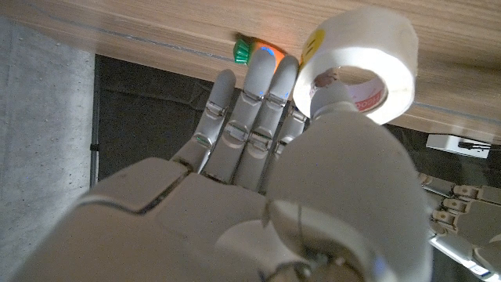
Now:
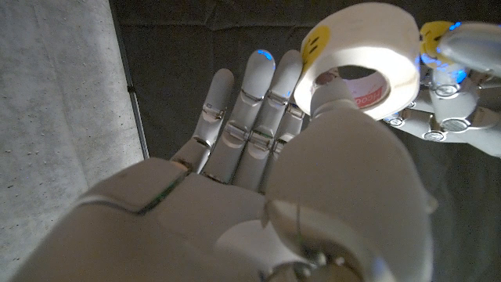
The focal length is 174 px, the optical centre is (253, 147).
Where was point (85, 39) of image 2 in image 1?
[56, 97]
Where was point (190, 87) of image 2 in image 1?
[165, 153]
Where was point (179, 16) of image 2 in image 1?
[166, 92]
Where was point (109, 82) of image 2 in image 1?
[70, 138]
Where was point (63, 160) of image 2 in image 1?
out of view
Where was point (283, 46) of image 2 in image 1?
hidden
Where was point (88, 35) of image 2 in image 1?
[61, 94]
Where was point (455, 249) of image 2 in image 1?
out of view
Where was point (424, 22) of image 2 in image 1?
hidden
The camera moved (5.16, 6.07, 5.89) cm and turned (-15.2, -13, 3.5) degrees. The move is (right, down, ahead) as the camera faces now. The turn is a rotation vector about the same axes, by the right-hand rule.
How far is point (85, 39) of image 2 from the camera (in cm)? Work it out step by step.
In image 1: (56, 97)
Lens distortion: small, but non-square pixels can throw off triangulation
Estimated depth ≈ 61.0 cm
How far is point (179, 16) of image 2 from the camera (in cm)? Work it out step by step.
In image 1: (166, 92)
Lens distortion: small, but non-square pixels can throw off triangulation
Estimated depth ≈ 58.6 cm
